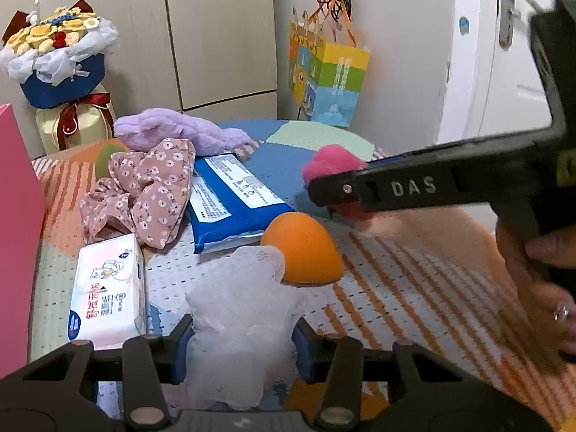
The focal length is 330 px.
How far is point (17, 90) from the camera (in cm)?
64.4
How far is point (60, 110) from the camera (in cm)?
58.7
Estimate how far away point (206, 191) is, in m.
0.23
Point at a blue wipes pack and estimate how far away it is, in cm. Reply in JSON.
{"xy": [232, 206], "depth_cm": 22.1}
